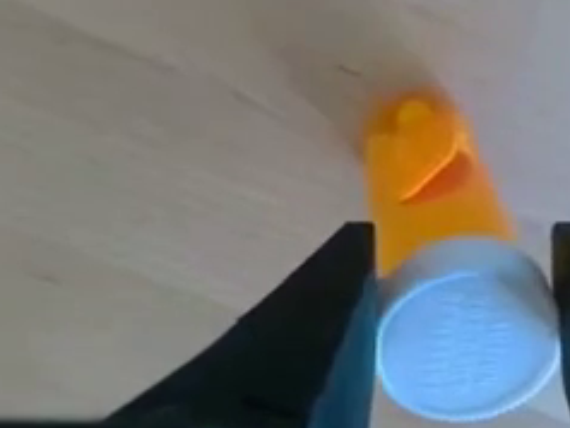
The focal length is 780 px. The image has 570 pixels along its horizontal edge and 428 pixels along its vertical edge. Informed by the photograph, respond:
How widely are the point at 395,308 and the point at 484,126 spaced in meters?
0.07

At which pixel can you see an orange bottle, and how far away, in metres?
(426, 171), 0.130 metres

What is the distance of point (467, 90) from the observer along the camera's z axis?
5.72 inches

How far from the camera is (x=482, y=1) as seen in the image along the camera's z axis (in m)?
0.14

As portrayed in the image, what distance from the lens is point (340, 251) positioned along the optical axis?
0.314ft

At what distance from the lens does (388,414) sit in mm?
189

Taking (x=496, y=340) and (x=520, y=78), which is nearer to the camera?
(x=496, y=340)

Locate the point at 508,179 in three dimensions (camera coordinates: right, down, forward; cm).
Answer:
(4.6, -0.7, 15.4)

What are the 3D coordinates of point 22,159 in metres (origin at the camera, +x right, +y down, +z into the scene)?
(-0.051, -0.011, 0.159)

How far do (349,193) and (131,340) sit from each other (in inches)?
2.41

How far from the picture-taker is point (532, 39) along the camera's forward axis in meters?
0.14

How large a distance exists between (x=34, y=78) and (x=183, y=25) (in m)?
0.03

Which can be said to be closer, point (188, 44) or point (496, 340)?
point (496, 340)

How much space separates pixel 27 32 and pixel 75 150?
25mm

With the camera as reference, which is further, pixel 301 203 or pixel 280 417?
pixel 301 203

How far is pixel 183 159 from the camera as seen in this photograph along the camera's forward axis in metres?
0.16

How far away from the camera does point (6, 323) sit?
180 mm

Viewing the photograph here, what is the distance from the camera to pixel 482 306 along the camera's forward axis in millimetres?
96
